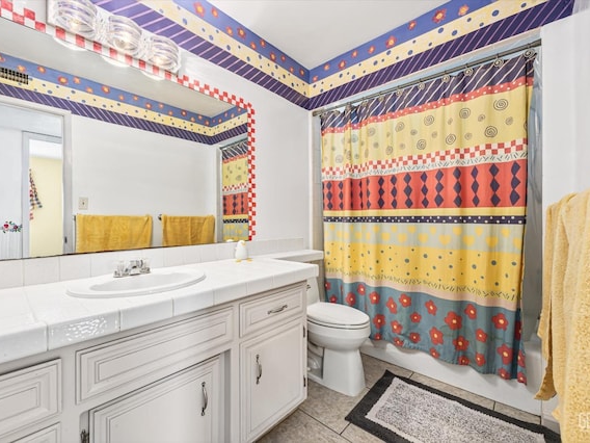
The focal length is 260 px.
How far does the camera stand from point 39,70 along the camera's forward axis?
1.07 metres

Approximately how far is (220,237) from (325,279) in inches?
42.5

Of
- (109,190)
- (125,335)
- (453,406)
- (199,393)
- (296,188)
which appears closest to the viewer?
(125,335)

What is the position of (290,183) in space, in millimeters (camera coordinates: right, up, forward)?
(-45, 324, 2262)

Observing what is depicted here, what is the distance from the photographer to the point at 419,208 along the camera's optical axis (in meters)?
1.87

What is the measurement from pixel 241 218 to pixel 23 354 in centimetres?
131

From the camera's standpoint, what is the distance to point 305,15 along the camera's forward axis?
1.79 m

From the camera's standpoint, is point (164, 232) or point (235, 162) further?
point (235, 162)

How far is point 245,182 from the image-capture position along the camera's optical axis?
1.87m

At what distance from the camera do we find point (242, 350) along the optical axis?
113cm

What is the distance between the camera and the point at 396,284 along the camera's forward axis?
196 cm

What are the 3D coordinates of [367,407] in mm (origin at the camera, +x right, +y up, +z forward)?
(420, -1088, 1566)

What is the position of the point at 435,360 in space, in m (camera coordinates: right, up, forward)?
(0.96, -0.95, 1.84)

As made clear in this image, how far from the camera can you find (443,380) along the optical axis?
1816 mm

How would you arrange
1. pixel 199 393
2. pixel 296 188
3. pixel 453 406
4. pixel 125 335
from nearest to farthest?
pixel 125 335
pixel 199 393
pixel 453 406
pixel 296 188

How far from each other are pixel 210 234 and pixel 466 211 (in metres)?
1.63

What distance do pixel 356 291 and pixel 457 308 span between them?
702 mm

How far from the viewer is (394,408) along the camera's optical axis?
61.3 inches

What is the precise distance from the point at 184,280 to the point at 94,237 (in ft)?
1.65

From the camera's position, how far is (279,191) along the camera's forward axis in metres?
2.16

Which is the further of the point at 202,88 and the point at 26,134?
the point at 202,88

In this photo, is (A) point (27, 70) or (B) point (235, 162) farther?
(B) point (235, 162)

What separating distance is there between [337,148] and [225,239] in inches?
49.1
